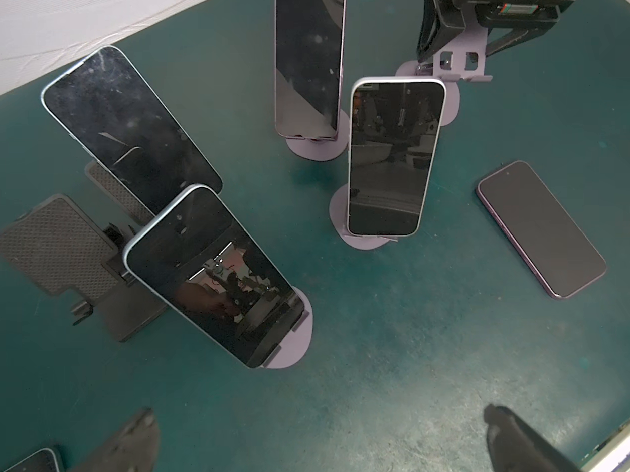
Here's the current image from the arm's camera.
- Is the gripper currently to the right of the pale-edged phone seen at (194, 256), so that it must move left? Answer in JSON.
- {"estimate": true}
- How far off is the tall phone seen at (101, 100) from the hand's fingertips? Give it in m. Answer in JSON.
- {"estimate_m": 0.290}
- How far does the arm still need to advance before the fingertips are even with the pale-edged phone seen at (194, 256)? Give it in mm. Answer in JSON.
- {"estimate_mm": 141}
